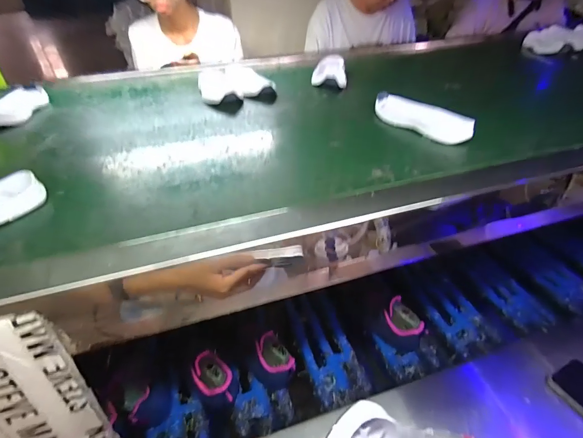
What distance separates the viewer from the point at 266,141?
0.49m

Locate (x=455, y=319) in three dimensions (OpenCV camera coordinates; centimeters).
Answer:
(34.0, 20.8, 67.6)

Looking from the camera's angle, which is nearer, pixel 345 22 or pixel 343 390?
pixel 343 390

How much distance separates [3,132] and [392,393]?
2.717ft

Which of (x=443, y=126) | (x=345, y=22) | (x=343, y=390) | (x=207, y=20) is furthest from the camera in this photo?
(x=345, y=22)

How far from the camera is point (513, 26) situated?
162.7 cm

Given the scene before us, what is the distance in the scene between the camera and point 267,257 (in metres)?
0.48

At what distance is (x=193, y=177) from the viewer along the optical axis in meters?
0.42

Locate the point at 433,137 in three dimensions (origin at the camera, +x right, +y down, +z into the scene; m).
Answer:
(0.213, -0.122, 0.492)

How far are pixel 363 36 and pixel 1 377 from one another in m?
1.61

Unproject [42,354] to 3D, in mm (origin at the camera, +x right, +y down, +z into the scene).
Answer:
(-219, 119, 287)

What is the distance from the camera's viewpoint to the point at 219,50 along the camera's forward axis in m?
1.28

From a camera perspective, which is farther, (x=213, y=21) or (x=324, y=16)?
(x=324, y=16)

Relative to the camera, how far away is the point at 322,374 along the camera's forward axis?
59.0cm

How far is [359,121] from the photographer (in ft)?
1.79

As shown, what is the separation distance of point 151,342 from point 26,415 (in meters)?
0.24

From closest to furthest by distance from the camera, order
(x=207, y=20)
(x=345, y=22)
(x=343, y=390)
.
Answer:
(x=343, y=390)
(x=207, y=20)
(x=345, y=22)

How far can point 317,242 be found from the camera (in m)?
0.73

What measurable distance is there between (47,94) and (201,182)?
556mm

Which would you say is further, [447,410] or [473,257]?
[473,257]

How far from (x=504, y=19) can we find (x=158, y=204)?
1.99m

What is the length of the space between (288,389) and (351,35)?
56.55 inches

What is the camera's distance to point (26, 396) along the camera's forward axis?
11.78 inches
